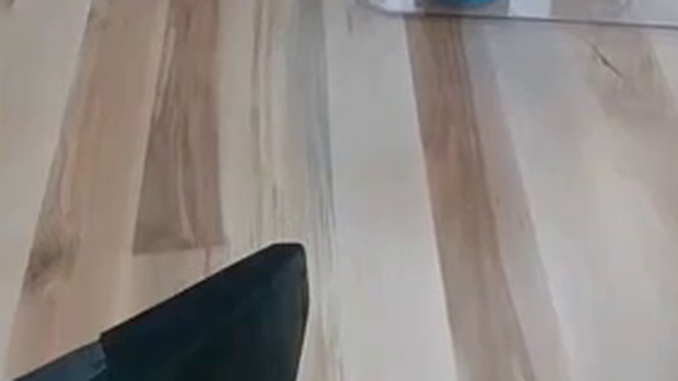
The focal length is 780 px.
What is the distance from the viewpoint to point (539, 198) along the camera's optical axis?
1.149 feet

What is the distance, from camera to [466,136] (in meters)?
0.379

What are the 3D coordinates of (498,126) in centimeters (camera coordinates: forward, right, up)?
(38.0, 7.9, 3.2)

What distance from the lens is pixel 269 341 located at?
0.311ft

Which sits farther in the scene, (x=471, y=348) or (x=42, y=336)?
(x=42, y=336)

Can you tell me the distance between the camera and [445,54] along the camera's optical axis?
0.415 m

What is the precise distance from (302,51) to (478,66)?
0.313 ft

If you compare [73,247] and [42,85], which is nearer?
[73,247]

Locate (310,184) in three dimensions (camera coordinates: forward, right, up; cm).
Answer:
(37.2, -1.2, 0.3)

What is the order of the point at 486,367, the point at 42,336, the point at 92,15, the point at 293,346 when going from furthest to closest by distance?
the point at 92,15, the point at 42,336, the point at 486,367, the point at 293,346

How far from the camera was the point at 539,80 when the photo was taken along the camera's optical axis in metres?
0.396

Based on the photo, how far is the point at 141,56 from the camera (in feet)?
1.437

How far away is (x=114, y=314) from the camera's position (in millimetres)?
343

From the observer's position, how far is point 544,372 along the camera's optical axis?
0.301 m

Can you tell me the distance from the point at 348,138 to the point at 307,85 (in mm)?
44

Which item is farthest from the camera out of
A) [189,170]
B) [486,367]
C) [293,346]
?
[189,170]

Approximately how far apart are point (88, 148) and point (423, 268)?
6.96 inches

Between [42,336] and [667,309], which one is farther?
[42,336]

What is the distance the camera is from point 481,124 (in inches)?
15.04

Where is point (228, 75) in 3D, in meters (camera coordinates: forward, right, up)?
(0.422, -0.056, 0.060)

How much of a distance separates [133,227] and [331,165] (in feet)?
0.301

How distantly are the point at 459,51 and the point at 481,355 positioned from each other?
0.578 ft

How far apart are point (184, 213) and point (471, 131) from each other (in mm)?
139
